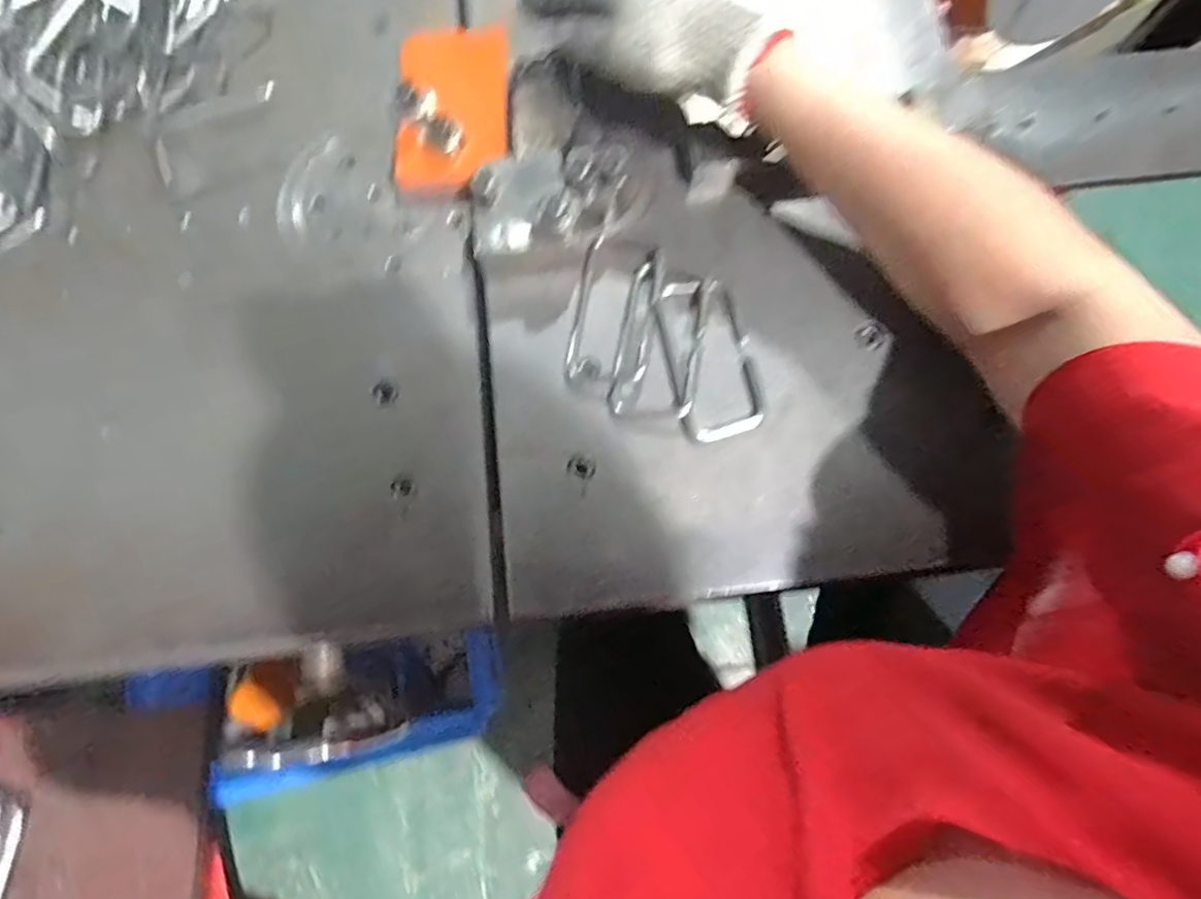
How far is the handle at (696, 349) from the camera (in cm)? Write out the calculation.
Endpoints: (702, 279), (724, 440)
Physical size ≈ 10.0 cm
Apparent size = √((724 − 702)² + (440 − 279)²) = 162 px
Focal length ≈ 590 px
Depth = focal length × physical size ÷ apparent size = 590 × 10.0 ÷ 162 = 36.4 cm
